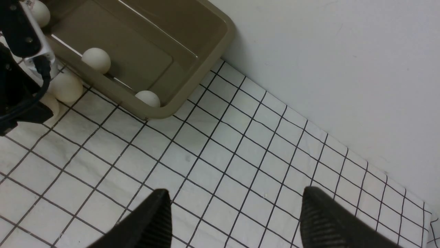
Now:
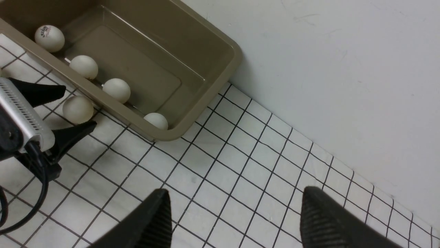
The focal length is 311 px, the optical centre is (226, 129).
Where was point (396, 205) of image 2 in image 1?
[389, 181]
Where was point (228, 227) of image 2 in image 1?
[223, 204]
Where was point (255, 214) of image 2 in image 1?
[250, 191]
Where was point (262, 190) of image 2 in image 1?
[257, 168]
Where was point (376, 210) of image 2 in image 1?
[370, 186]
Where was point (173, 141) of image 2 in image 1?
[166, 119]
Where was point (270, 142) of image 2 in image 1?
[264, 120]
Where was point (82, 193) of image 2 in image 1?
[74, 172]
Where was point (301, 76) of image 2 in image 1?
[296, 51]
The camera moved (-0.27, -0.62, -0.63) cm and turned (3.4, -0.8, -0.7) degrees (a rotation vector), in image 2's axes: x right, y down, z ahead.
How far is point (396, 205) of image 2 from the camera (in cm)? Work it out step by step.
In image 1: (389, 181)
Lens distortion: small
Without the rotation = (389, 181) rotated by (-3.4, 0.8, 0.7) degrees = (396, 203)
Shift in y = 203 − 205 = -2 px, too small to triangulate
Estimated depth ≈ 62.0 cm
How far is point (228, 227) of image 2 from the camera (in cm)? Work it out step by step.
In image 1: (223, 204)
Lens distortion: small
Without the rotation = (223, 204) rotated by (-3.4, 0.8, 0.7) degrees = (226, 224)
Shift in y = 224 − 227 = -3 px, too small to triangulate
Estimated depth ≈ 47.7 cm
